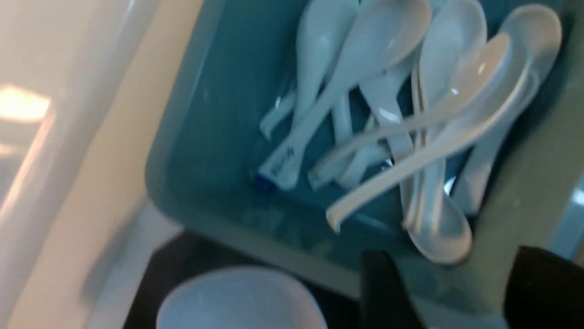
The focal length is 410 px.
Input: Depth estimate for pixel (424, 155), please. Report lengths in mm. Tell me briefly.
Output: About 266 millimeters.
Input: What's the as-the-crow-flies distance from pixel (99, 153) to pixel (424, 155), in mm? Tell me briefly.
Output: Around 258 millimeters, point to point.
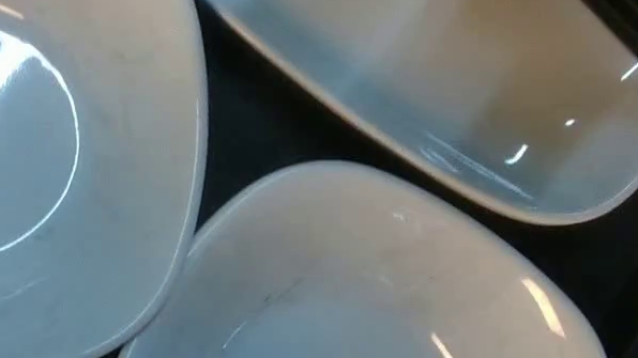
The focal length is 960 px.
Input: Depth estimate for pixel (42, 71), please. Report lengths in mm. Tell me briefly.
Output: About 255 millimeters.
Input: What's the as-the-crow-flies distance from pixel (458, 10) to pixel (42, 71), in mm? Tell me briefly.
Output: Around 124 millimeters, point to point.
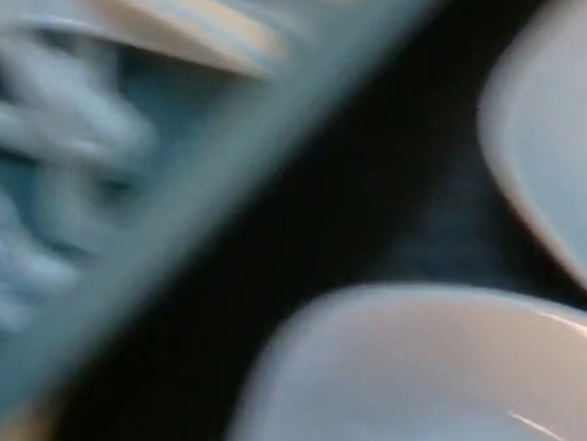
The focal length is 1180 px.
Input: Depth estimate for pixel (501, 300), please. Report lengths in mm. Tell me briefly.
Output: About 325 millimeters.
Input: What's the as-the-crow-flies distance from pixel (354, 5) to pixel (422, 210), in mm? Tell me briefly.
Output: Around 87 millimeters, point to point.
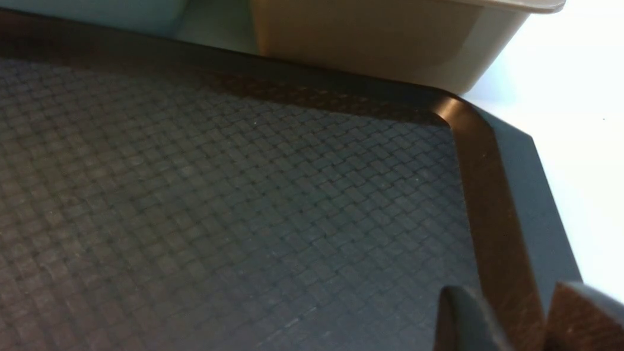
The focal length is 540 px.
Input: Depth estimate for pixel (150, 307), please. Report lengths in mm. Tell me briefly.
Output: About 231 millimeters.
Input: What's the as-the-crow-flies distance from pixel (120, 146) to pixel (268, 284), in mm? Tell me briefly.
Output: Around 125 millimeters, point to point.
